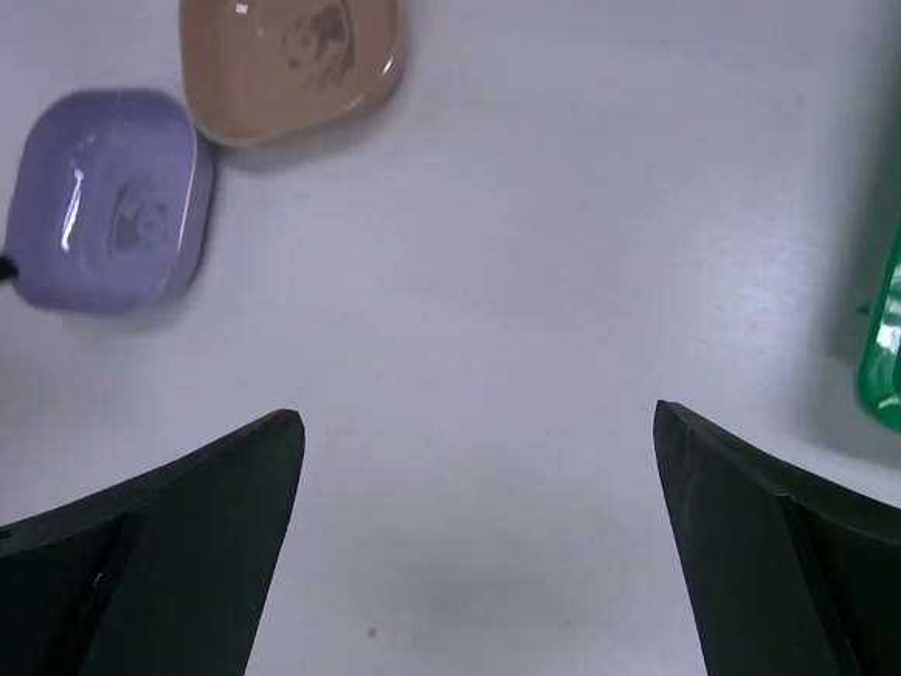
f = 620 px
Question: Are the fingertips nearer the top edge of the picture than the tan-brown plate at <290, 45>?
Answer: No.

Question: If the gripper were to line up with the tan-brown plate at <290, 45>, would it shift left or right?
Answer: Left.

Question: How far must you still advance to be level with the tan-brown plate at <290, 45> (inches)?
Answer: 12.0 inches.

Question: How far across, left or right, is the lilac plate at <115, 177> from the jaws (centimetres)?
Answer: Left by 25.3 centimetres.

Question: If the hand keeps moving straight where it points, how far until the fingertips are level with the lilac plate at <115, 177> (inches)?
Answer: 10.6 inches.

